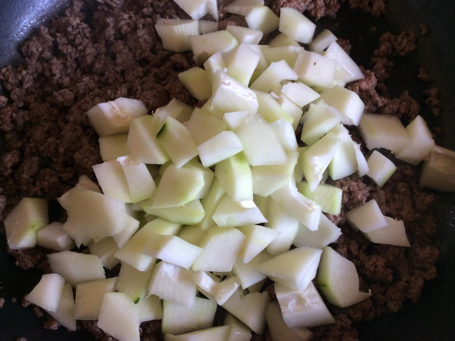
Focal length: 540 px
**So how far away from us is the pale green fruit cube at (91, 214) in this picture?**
22.4 cm

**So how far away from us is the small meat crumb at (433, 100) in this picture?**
25.4 cm

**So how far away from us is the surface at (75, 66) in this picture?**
26.6 cm

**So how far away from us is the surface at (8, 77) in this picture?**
25.6 cm

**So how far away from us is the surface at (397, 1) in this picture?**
27.0 cm

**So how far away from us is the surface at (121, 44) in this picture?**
26.4 cm

